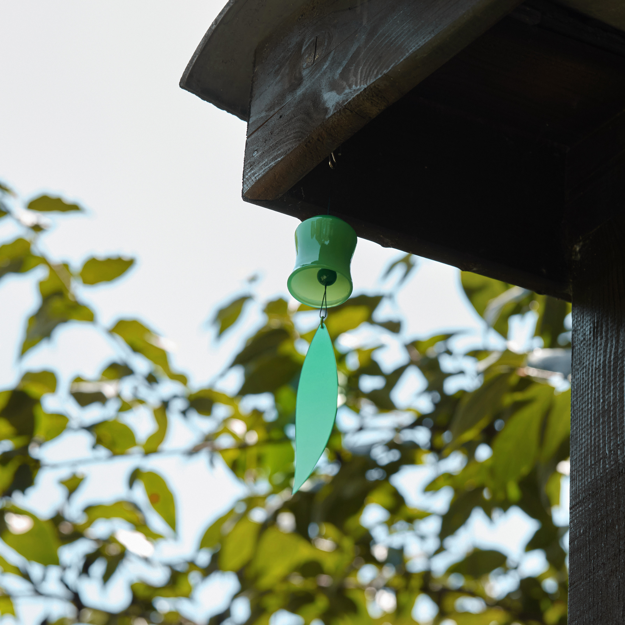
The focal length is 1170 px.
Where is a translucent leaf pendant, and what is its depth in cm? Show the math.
Pixel: (314, 405)
Edge pixels: (297, 491), (322, 321)
Apparent span = √((322 - 297)² + (491 - 321)²) = 172 px
Actual span ≈ 12.8 cm
Depth = focal length · actual span / apparent span = 1170 · 12.8 / 172 = 87.1 cm
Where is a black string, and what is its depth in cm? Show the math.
Pixel: (322, 300)
Edge pixels: (322, 325), (326, 286)
Apparent span = √((326 - 322)² + (325 - 286)²) = 39 px
Actual span ≈ 3.1 cm
Depth = focal length · actual span / apparent span = 1170 · 3.1 / 39 = 93.0 cm
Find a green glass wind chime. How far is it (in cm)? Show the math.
Pixel: (320, 361)
Edge pixels: (294, 492), (326, 215)
Apparent span = √((326 - 294)² + (492 - 215)²) = 279 px
Actual span ≈ 21.5 cm
Depth = focal length · actual span / apparent span = 1170 · 21.5 / 279 = 90.2 cm
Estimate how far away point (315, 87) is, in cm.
86.3
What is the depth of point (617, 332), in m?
0.88
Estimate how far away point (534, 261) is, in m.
0.98
